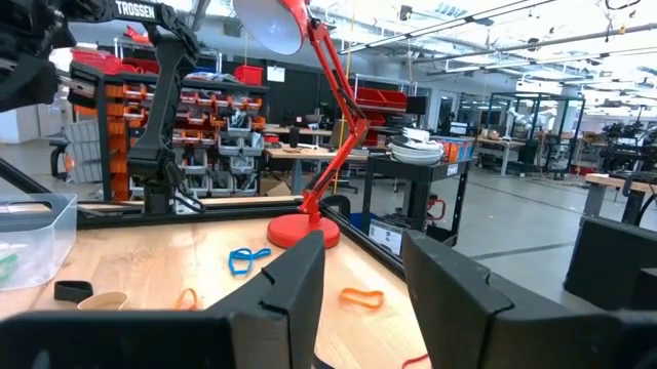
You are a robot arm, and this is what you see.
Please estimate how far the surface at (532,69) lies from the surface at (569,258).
About 435.6 cm
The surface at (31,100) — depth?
About 37.2 cm
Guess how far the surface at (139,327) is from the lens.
About 3.5 cm
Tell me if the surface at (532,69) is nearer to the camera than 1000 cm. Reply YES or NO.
YES
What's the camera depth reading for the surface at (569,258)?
About 282.4 cm
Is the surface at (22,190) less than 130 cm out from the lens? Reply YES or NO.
YES
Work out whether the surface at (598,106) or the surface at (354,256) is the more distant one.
The surface at (598,106)
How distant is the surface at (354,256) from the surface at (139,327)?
About 58.7 cm
